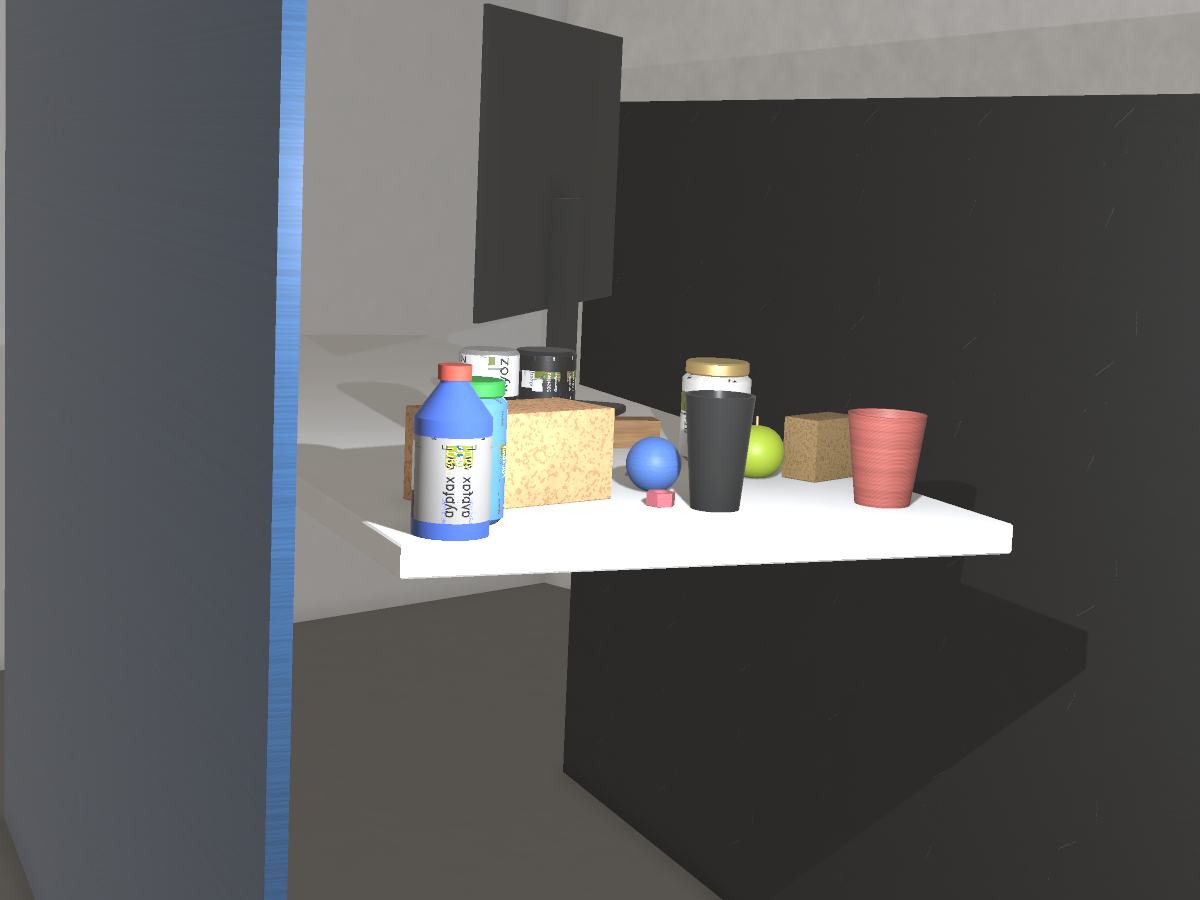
The monitor at pixel (546, 170) has a depth from the camera of 2.55 metres.
From the viewpoint of this photo, the bottle at pixel (452, 460) is 1.77 metres away.
The camera sees the point at (638, 433) at a depth of 2.39 metres.
The camera sees the point at (794, 447) at a depth of 2.20 metres.
Seen from the camera, the point at (88, 725) lies at a depth of 2.64 metres.
The point at (489, 403) and the point at (814, 475) differ in depth, and the closer of them is the point at (489, 403).
The bottle at pixel (452, 460) lies at a distance from the monitor at pixel (546, 170) of about 0.86 metres.
The ball at pixel (653, 464) is at a depth of 2.05 metres.
